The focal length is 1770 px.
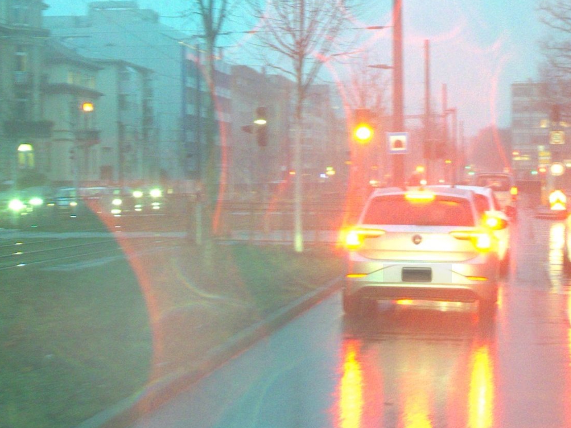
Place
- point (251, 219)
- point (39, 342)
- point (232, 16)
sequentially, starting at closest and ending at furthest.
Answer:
point (39, 342)
point (232, 16)
point (251, 219)

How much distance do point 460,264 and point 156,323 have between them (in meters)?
3.70

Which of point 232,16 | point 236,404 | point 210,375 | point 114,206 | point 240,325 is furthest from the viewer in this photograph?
point 114,206

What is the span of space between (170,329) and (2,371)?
3829 millimetres

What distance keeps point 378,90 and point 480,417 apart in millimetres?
31238

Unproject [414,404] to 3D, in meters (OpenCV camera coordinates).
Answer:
(1.37, 2.02, 18.83)

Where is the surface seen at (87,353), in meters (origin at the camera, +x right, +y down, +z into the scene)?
(-1.58, 1.10, 14.14)

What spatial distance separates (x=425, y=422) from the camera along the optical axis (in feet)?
61.8

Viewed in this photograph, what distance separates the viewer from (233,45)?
22683 millimetres

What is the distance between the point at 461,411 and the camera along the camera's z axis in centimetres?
1882

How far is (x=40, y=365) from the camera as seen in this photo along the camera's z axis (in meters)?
13.1

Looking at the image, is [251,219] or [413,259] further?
[251,219]

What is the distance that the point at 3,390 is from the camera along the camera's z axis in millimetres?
11619

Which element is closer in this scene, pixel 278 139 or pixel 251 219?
pixel 251 219

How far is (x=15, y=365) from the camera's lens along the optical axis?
12834mm

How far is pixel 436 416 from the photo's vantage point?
18835mm

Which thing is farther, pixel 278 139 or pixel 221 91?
pixel 278 139

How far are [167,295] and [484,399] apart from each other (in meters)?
4.80

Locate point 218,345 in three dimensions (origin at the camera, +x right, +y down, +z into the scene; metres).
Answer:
(-0.56, 1.10, 14.83)

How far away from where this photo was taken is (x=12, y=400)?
11225 millimetres

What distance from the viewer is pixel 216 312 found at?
18.5 m

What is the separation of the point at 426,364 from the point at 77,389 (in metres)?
7.47

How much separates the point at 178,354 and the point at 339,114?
35.9 metres
